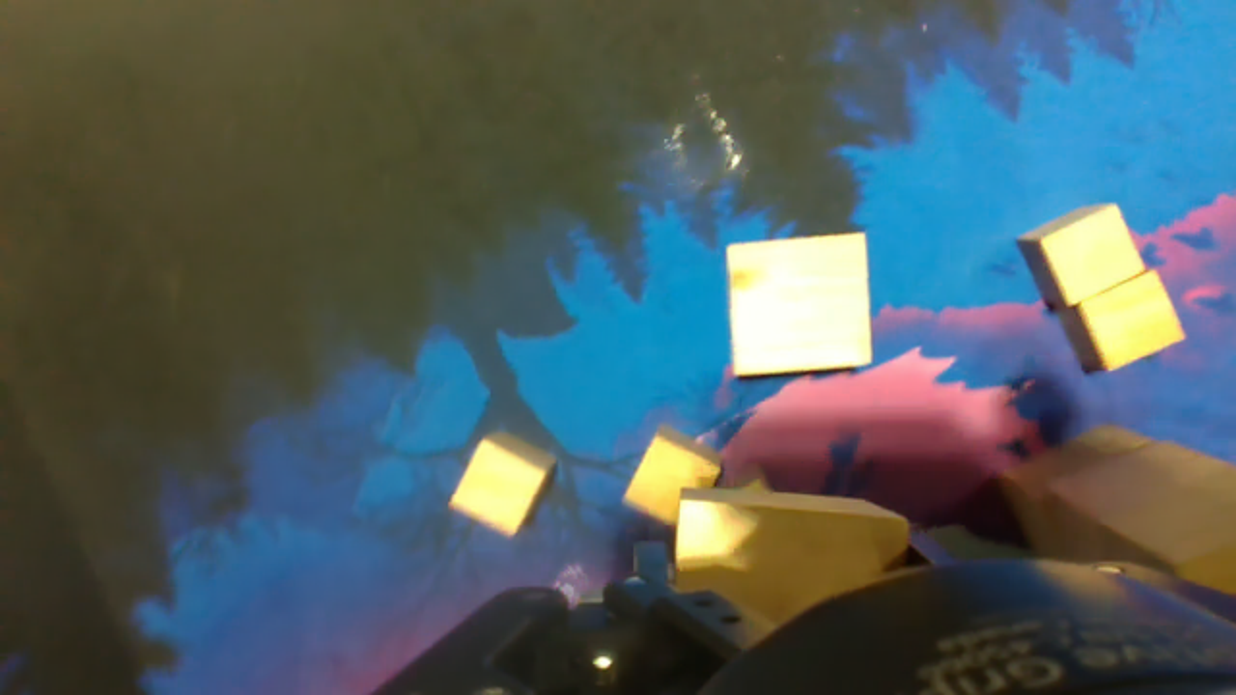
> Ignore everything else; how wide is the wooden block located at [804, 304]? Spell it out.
two inches
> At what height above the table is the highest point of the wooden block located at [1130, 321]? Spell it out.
one inch
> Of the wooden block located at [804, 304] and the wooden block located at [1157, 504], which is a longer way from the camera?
the wooden block located at [804, 304]
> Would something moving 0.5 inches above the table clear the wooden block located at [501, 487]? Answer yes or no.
no
